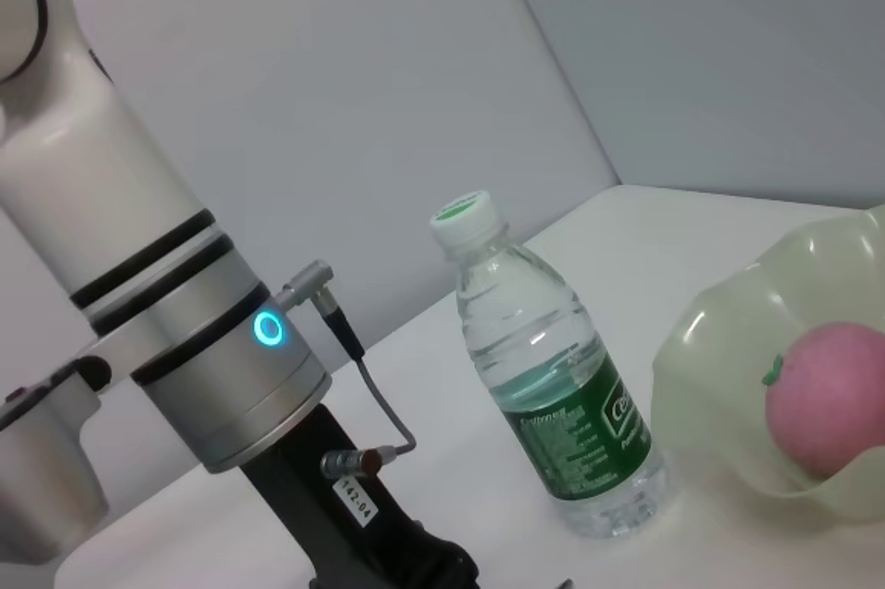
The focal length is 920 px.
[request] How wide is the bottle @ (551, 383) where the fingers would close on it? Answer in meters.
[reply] 0.059m, roughly.
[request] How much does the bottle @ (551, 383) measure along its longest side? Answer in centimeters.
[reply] Maybe 18.2cm.
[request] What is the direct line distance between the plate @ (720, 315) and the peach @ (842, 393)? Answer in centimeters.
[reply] Roughly 11.8cm in a straight line.
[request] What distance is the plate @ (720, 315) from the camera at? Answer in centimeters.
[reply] Approximately 50.4cm.
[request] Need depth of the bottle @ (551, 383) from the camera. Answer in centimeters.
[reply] Roughly 42.5cm.
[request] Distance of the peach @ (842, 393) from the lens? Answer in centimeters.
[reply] 39.0cm, roughly.
